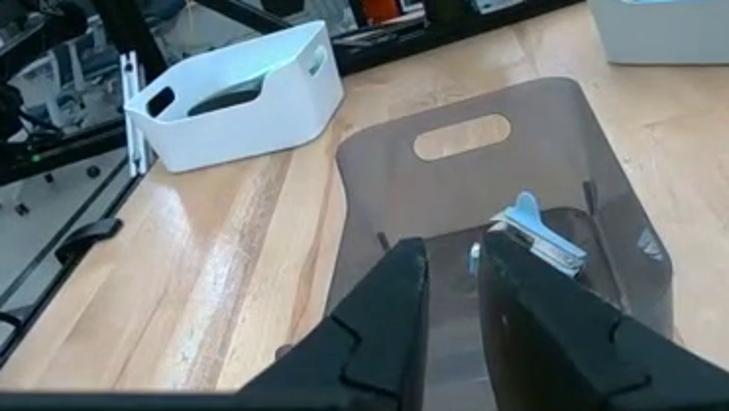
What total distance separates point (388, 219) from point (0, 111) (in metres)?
0.65

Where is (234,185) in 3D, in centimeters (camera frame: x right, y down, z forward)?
(-11.8, -1.9, 58.4)

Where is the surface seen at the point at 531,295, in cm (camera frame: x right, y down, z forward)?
(2.1, 1.1, 8.0)

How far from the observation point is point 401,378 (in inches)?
2.47

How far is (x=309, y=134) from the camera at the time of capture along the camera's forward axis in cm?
60.7

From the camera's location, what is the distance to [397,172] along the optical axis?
0.37 metres

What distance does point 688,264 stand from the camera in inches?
12.08

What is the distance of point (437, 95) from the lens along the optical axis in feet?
1.97

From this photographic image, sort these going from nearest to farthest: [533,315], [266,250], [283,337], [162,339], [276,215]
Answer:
[533,315] < [283,337] < [162,339] < [266,250] < [276,215]

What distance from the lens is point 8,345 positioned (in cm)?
47.8

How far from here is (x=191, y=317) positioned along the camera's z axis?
42.4 centimetres

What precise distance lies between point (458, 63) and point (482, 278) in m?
0.58

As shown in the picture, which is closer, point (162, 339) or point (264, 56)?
point (162, 339)

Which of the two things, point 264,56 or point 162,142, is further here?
point 264,56

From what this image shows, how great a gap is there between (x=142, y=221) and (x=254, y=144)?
0.12 meters

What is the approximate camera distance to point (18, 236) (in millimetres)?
3071

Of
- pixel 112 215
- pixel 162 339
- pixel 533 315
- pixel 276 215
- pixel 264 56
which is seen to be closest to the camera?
pixel 533 315

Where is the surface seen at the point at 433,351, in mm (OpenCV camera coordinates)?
(35, 72, 321)

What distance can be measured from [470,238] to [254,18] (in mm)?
450

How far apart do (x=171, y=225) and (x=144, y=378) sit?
19.3 cm

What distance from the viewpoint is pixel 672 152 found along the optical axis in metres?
0.39

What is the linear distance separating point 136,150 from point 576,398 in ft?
2.29

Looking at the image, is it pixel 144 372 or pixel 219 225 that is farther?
pixel 219 225
